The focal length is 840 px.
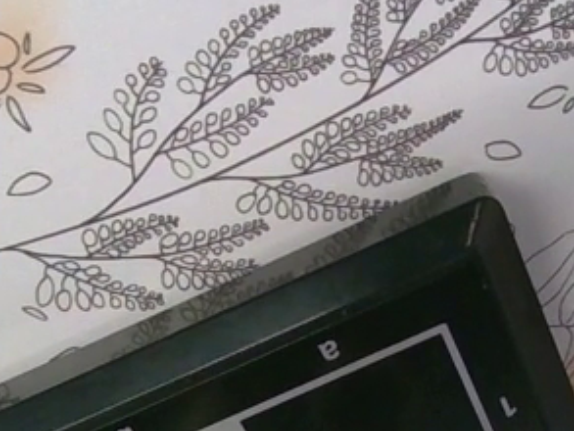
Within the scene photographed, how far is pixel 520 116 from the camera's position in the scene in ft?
0.411

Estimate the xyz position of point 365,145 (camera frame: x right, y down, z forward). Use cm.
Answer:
(1.2, -1.0, 12.7)

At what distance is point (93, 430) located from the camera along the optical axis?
0.396ft

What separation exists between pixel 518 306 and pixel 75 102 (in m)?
0.069

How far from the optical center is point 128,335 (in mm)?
133

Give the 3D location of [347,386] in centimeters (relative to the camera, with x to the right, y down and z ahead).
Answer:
(0.9, 2.5, 11.9)

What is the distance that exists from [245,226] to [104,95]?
0.027m

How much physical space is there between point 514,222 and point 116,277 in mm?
62

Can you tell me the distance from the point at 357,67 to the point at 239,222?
0.095 ft

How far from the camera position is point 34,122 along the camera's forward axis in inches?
5.00

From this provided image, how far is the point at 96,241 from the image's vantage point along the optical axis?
0.131 meters

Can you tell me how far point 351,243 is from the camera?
0.129 meters

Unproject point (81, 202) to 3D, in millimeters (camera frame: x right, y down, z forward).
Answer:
(-30, -2, 130)

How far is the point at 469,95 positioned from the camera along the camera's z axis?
0.125 m

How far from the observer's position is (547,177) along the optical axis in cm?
12.7

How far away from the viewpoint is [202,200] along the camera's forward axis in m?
0.129

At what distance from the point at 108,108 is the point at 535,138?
0.063 meters

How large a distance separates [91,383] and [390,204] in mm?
51
